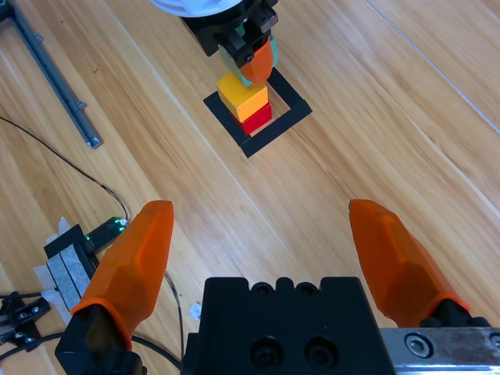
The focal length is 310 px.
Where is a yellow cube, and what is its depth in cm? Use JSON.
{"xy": [244, 101], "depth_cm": 31.6}
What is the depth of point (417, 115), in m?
0.37
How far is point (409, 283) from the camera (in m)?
0.10
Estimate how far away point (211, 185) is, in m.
0.39
